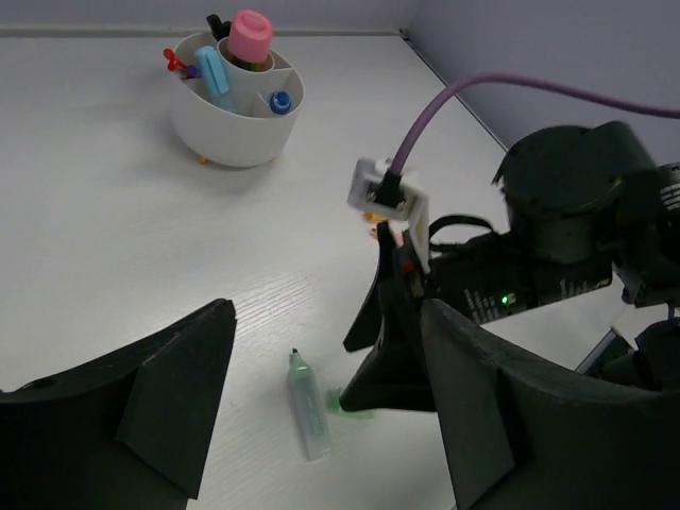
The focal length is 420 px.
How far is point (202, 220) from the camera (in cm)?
45.2
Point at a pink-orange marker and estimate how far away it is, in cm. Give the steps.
Position in the image: (251, 34)
Endpoints: (229, 36), (270, 44)
Apparent size = √((270 - 229)² + (44 - 36)²) = 42 px
True size ≈ 4.1 cm
Distance = focal length · true size / apparent size = 420 · 4.1 / 42 = 41.0 cm
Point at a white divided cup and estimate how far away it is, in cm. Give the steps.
Position in the image: (249, 135)
Endpoints: (172, 122), (301, 102)
Apparent size = √((301 - 172)² + (122 - 102)²) = 131 px
True size ≈ 14.7 cm
Distance = focal length · true size / apparent size = 420 · 14.7 / 131 = 47.1 cm
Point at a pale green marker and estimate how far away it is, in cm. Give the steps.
Position in the image: (310, 411)
Endpoints: (294, 348), (321, 456)
Apparent size = √((321 - 294)² + (456 - 348)²) = 111 px
True size ≈ 10.0 cm
Distance = focal length · true size / apparent size = 420 · 10.0 / 111 = 37.8 cm
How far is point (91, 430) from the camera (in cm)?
6.7
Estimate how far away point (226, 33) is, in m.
0.47
